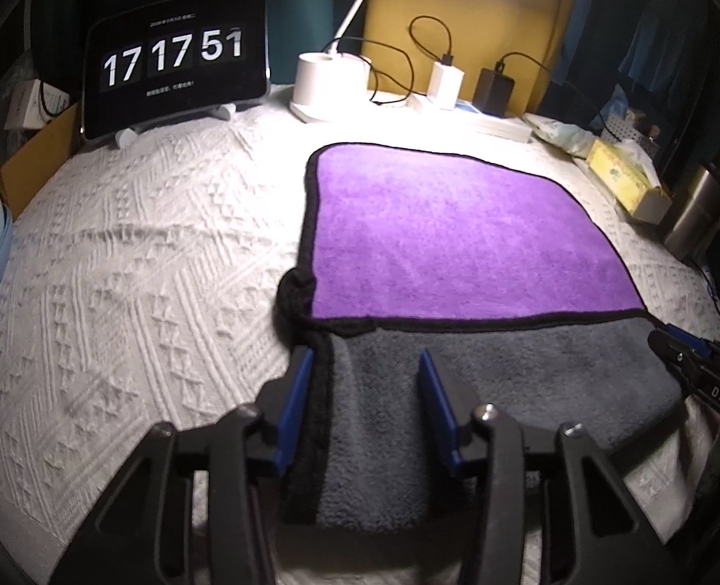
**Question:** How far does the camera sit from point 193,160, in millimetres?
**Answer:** Close to 219 millimetres.

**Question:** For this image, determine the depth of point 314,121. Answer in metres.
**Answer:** I'd say 0.286 metres.

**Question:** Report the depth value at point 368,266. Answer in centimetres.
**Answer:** Depth: 16.8 centimetres.

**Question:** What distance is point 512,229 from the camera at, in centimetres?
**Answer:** Roughly 21.2 centimetres from the viewpoint.

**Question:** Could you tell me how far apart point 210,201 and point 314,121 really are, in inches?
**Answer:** approx 6.5 inches

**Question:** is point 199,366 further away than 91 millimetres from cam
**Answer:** yes

